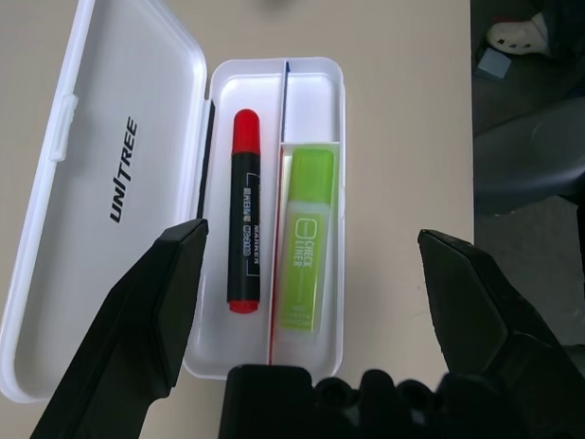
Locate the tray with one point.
<311, 86>

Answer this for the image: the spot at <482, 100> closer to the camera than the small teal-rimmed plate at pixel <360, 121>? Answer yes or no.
No small teal-rimmed plate in view, so I can't say.

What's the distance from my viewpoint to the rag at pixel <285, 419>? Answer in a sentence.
No rag in view, so I can't say.

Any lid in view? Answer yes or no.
yes

